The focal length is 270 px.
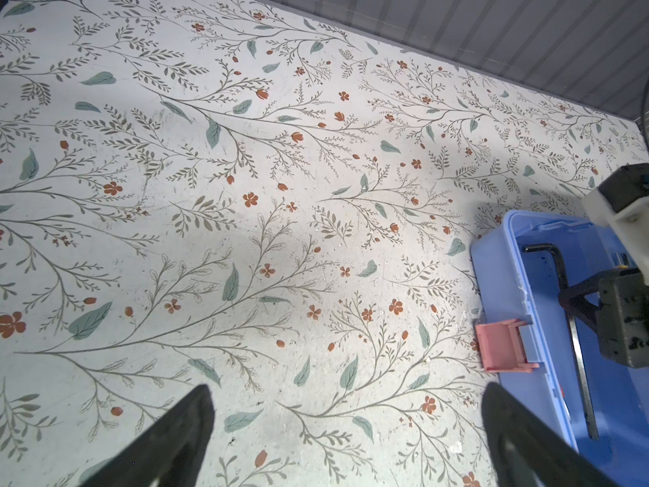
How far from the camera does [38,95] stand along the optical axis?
30.7 centimetres

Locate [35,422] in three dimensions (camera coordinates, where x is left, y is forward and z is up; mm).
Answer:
(208, 217, -121)

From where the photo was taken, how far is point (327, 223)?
32.4 cm

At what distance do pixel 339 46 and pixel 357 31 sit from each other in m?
0.061

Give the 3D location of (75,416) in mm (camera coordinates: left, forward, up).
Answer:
(185, 222, -121)

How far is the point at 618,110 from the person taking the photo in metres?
0.595

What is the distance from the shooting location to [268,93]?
1.235 ft

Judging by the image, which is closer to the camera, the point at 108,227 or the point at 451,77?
the point at 108,227

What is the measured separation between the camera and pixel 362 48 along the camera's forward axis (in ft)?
1.490

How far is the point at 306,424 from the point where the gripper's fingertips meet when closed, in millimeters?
184

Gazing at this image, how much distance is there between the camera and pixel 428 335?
11.79 inches

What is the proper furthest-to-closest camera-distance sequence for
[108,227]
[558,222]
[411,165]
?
[411,165], [558,222], [108,227]

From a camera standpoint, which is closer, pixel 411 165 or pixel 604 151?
pixel 411 165

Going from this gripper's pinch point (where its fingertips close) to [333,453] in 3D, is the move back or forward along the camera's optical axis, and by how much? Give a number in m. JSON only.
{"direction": "forward", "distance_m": 0.149}

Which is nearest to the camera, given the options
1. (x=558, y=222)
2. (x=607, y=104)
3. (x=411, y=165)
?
(x=558, y=222)

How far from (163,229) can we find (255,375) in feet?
0.523

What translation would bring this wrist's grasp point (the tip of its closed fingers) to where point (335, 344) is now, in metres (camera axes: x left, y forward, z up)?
(-0.005, 0.182, -0.044)

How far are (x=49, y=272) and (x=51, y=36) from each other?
26.6 cm

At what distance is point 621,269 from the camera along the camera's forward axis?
0.695ft

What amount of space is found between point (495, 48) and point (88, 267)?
0.708 meters

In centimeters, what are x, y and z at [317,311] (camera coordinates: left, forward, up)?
(0.6, 28.5, -6.5)

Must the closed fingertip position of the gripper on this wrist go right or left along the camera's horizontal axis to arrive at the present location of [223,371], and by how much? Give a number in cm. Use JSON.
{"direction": "left", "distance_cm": 9.5}

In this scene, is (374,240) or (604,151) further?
(604,151)

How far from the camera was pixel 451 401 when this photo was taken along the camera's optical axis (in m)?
0.278

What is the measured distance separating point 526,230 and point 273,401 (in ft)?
1.103

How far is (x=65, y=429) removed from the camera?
0.218 metres

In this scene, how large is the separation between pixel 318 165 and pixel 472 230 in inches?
8.95
